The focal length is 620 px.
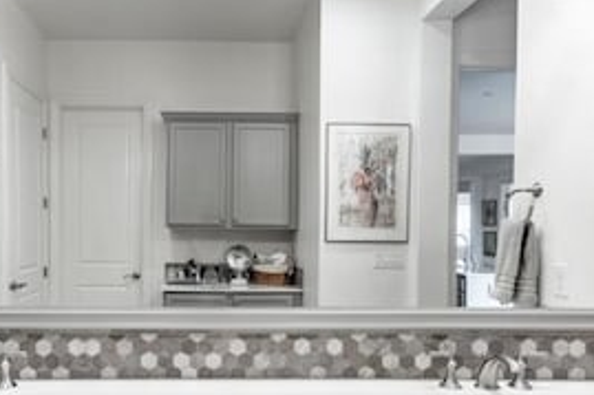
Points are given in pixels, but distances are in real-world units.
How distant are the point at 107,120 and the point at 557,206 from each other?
1.21m

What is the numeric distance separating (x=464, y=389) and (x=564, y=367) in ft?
1.01

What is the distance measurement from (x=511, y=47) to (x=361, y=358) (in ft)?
3.01

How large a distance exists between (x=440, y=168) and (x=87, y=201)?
0.93m

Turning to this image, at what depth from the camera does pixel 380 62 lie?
67.0 inches

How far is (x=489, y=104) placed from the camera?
1.71m

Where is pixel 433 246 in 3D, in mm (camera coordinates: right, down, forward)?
(350, 134, 1699)

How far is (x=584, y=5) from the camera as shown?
70.5 inches

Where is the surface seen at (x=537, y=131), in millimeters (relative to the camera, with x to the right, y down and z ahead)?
(618, -167, 1748)

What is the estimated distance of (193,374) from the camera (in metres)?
1.62

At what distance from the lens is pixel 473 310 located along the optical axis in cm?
171

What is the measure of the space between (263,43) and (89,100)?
480mm

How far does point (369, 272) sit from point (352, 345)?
0.66 feet

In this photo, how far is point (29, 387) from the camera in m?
1.50

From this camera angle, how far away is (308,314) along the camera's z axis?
5.42 feet

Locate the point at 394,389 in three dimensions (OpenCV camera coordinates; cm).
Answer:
(24, 50, 163)

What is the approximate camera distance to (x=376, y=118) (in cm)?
168

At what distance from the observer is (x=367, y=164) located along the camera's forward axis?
1666 mm
